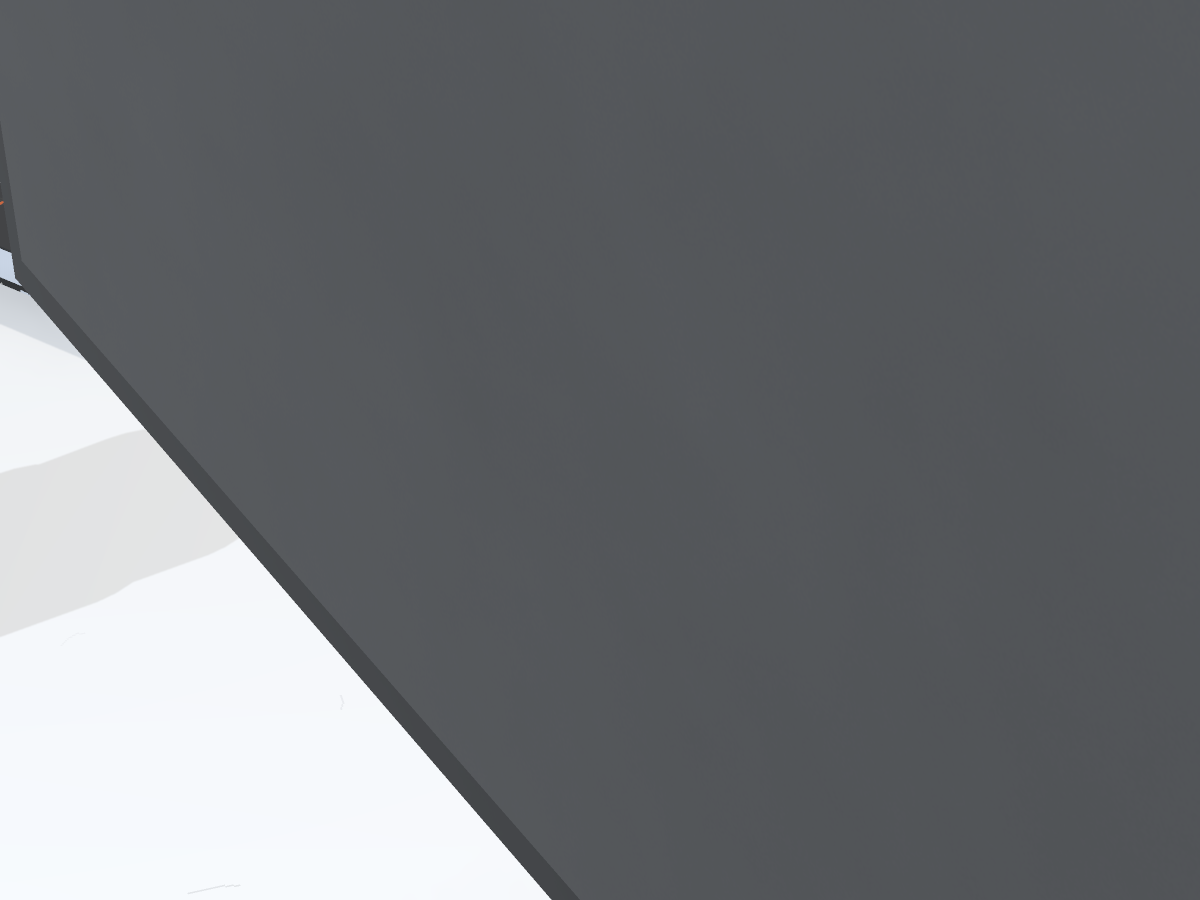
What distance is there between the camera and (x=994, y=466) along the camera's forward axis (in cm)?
37.5

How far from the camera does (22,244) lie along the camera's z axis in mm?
734

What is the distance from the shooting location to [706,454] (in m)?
0.445

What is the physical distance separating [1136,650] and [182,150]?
1.009 feet

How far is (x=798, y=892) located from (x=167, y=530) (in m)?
0.421

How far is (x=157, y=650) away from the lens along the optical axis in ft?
2.652

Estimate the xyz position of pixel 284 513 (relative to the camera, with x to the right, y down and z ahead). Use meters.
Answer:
(-0.073, 0.015, 0.629)

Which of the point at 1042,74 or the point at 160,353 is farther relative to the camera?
the point at 160,353

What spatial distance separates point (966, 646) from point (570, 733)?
149 mm

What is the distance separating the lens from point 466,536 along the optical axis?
1.778 feet

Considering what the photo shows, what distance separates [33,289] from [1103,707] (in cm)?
43.9

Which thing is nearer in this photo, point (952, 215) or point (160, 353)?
point (952, 215)

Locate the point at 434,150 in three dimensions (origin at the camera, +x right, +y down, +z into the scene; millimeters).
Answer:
(-30, -54, 493)

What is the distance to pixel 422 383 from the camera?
0.534 meters

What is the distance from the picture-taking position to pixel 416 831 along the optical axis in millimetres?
750

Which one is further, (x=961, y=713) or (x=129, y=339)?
(x=129, y=339)

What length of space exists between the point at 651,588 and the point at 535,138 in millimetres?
82

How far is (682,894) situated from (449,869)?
0.772 feet

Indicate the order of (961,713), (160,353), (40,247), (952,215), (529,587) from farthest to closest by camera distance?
(40,247) > (160,353) > (529,587) > (961,713) > (952,215)

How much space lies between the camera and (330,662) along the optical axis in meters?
0.804

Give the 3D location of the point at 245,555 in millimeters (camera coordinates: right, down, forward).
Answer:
(-110, 33, 843)

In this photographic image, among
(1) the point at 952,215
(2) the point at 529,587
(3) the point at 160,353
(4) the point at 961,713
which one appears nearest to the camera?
(1) the point at 952,215

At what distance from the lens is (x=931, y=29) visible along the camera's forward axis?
0.353 metres
